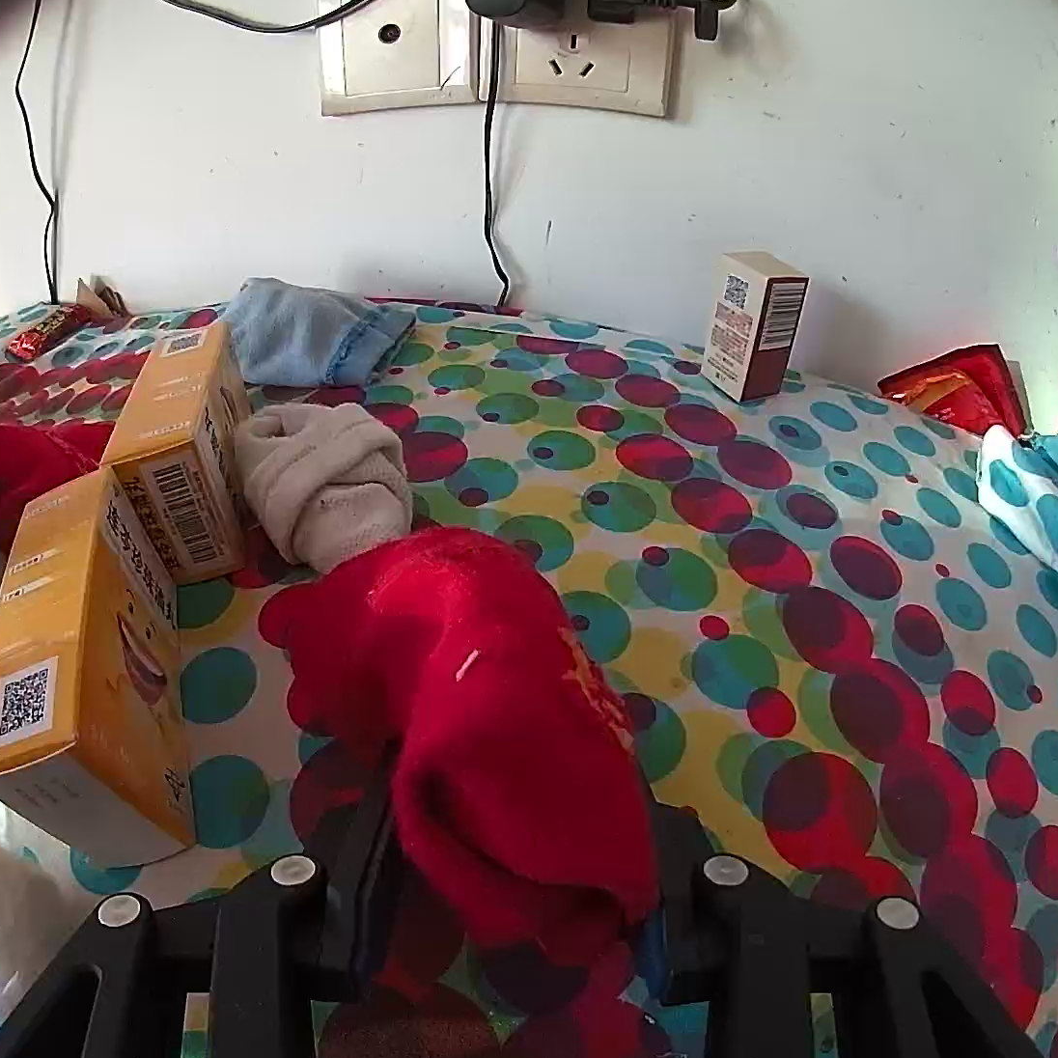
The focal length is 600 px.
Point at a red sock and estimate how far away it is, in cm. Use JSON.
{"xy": [535, 860], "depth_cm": 6.8}
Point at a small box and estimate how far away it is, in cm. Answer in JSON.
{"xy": [78, 742], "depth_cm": 7.9}
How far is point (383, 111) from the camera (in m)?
0.213
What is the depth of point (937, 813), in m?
0.119
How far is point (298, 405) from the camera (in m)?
0.169
